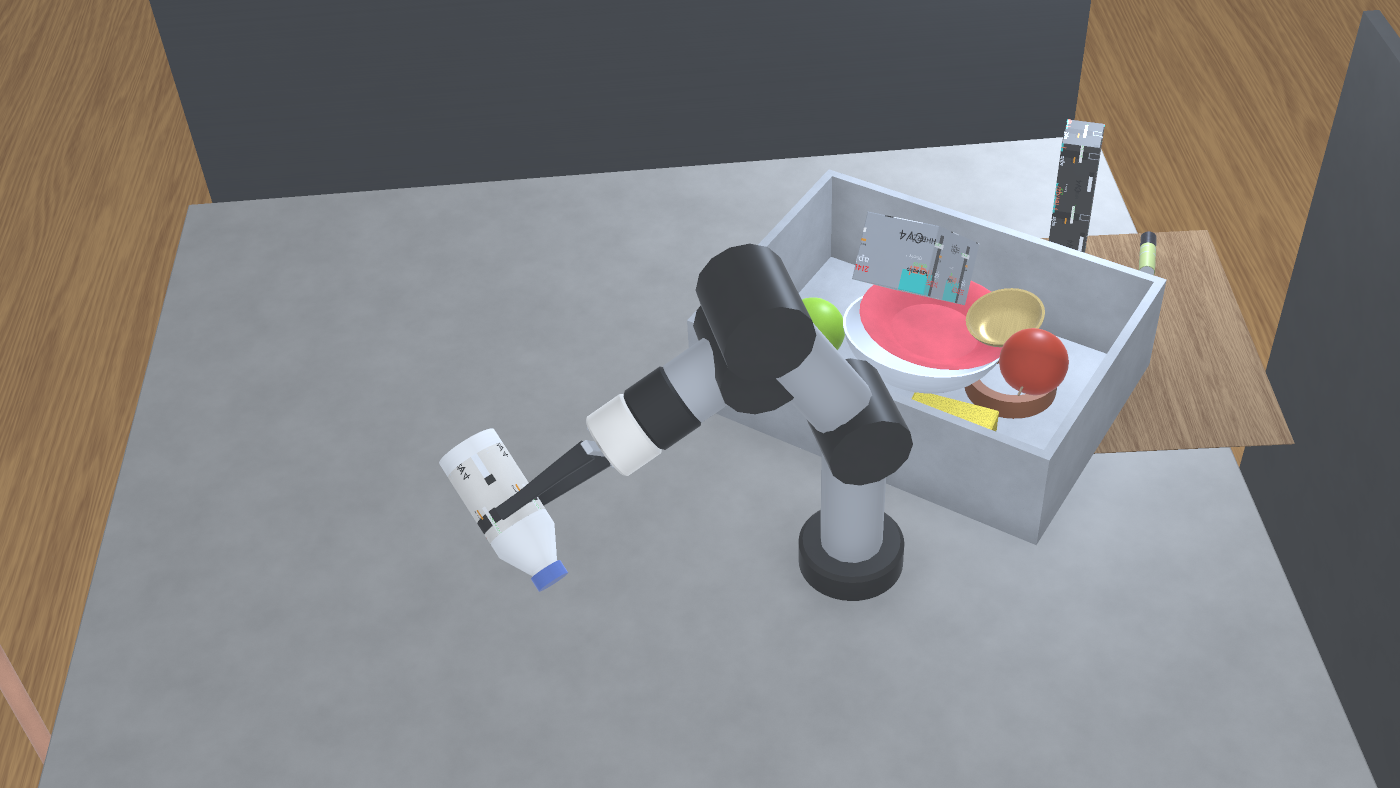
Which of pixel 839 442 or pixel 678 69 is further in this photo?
pixel 678 69

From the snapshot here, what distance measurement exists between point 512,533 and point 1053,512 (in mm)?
557

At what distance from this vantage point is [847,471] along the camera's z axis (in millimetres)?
1425

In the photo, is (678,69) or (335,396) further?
(678,69)

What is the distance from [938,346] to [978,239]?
0.152 meters

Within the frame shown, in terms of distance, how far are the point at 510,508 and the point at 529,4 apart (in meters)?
0.887

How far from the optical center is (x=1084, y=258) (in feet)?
5.617

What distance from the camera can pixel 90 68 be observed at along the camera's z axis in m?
3.977

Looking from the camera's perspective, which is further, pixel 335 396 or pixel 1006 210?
pixel 1006 210

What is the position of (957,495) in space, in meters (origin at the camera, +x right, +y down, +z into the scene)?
(0.255, 0.101, 1.605)

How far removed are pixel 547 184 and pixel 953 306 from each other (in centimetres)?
58.2

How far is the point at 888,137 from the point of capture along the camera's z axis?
2211 millimetres

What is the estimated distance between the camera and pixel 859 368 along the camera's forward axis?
144.5 centimetres

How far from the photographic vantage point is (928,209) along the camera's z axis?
5.865 feet

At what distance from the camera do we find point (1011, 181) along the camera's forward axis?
2.014m

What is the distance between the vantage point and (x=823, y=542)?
1.545 m

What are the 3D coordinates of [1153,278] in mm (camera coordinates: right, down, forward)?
(472, -120, 1684)
